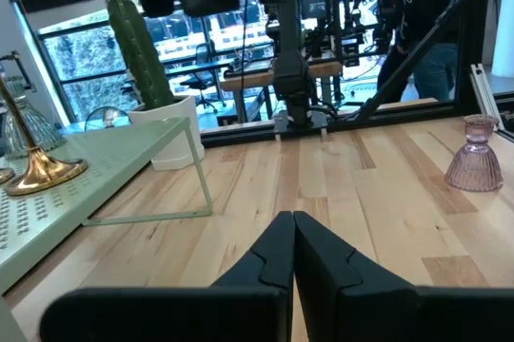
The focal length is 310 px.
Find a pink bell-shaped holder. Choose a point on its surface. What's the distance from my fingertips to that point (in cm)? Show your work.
Where the fingertips would meet: at (294, 228), depth ≈ 11.0 cm
Pink bell-shaped holder: at (474, 175), depth ≈ 41.6 cm
Ahead = object depth - fingertip depth = 41.6 - 11.0 = 30.6 cm
Right of the fingertips ≈ 27.4 cm
Down from the fingertips ≈ -1.8 cm
Total distance = √(ahead² + right² + down²) = √(30.6² + 27.4² + (-1.8)²) = 41.1 cm
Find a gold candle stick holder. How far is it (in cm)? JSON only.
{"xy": [49, 171], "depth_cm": 27.5}
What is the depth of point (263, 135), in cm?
76.6
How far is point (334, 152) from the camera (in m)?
0.628
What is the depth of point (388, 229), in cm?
37.8
